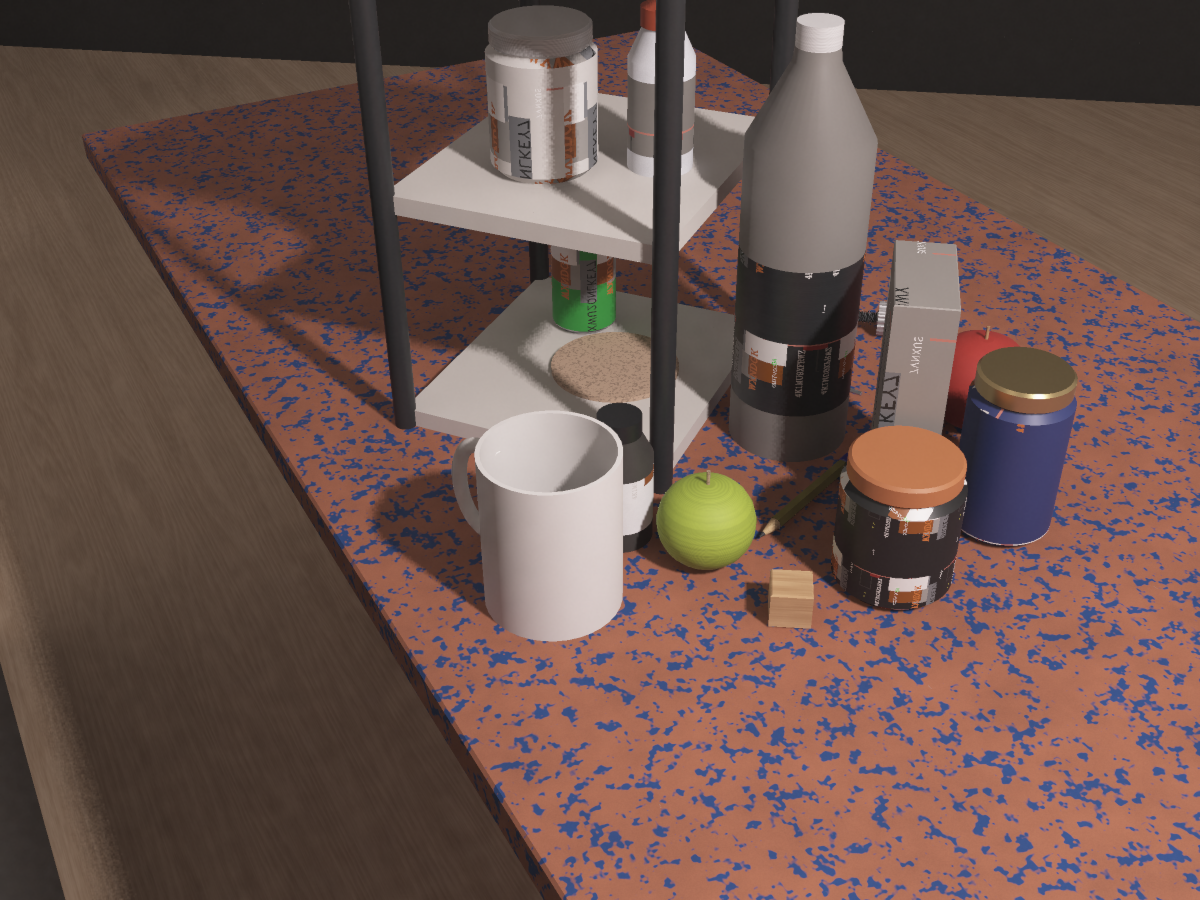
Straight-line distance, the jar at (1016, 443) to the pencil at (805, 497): 15.3cm.
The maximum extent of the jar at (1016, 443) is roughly 13.3cm.
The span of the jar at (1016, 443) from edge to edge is 6.6cm.
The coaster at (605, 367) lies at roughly 109.5cm from the camera.
